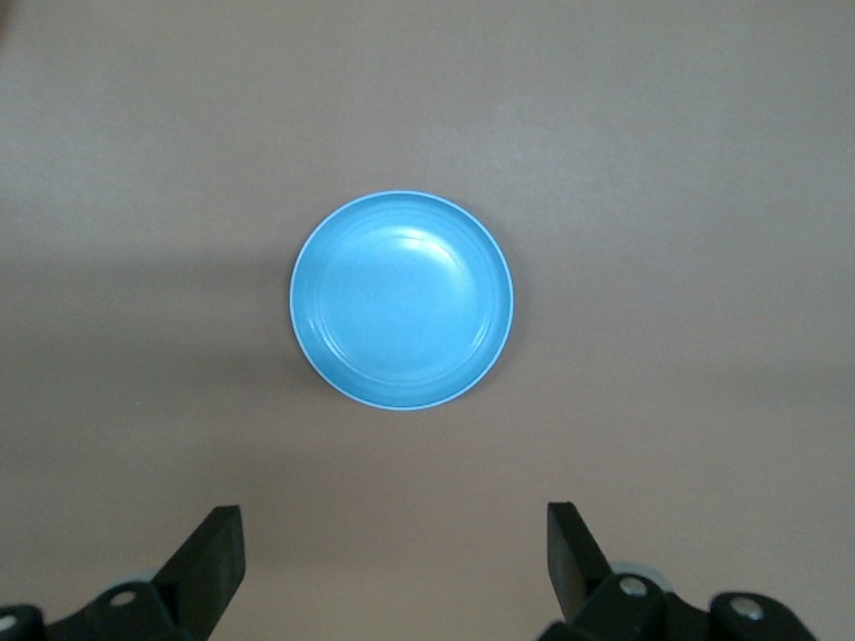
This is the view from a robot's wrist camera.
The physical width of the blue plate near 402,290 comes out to one hundred ninety-six millimetres.
